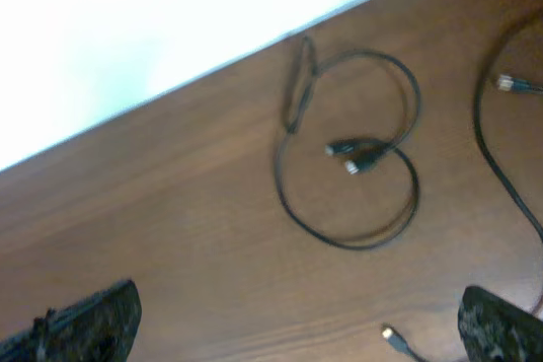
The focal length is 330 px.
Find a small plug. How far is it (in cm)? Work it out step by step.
Pixel: (341, 147)
Endpoints: (325, 149), (360, 144)
Apparent span = √((360 − 325)² + (149 − 144)²) = 35 px
Physical span ≈ 4.7 cm
Depth = focal length × physical span / apparent span = 330 × 4.7 / 35 = 44.3 cm
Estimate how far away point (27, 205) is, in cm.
56.1
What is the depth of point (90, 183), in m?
0.535
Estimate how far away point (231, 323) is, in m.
0.439
